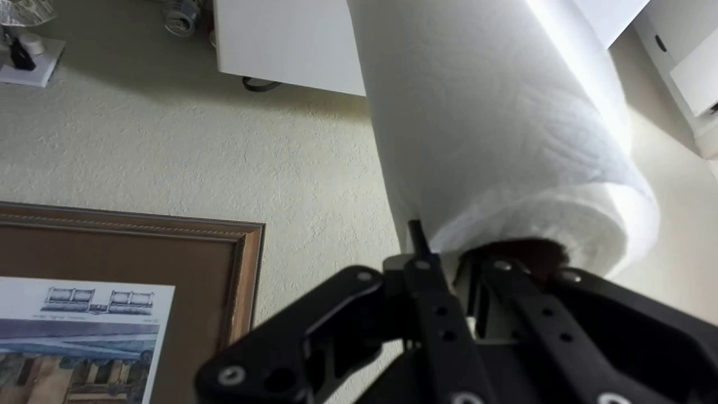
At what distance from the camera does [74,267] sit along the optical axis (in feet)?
1.740

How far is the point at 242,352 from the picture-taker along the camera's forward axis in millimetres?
90

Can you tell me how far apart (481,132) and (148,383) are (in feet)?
1.670

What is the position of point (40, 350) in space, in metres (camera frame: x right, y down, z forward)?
(-0.370, 0.169, 0.475)

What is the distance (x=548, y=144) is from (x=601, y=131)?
0.060 ft

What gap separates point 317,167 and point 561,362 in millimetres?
642

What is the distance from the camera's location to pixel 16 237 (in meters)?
0.534

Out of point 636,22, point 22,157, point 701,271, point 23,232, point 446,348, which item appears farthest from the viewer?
point 636,22

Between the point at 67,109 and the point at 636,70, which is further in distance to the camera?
the point at 636,70

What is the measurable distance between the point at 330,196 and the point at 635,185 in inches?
22.58

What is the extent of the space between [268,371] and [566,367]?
0.058 metres

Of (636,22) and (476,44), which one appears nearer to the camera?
(476,44)

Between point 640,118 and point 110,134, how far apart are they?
3.675 feet

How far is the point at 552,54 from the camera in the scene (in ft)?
0.459

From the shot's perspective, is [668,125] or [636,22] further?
[636,22]

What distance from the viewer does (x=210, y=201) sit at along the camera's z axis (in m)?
0.626

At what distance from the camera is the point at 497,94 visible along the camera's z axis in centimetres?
13.5

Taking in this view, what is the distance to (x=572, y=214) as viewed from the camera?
126 mm

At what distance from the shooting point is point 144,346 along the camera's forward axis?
0.501m

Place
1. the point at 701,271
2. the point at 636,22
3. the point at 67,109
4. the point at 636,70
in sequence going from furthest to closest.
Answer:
the point at 636,22 → the point at 636,70 → the point at 701,271 → the point at 67,109

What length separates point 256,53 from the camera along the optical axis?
55.8 cm

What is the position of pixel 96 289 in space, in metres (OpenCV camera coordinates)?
(-0.337, 0.108, 0.522)

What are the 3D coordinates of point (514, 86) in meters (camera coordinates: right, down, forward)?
(0.050, -0.039, 0.135)
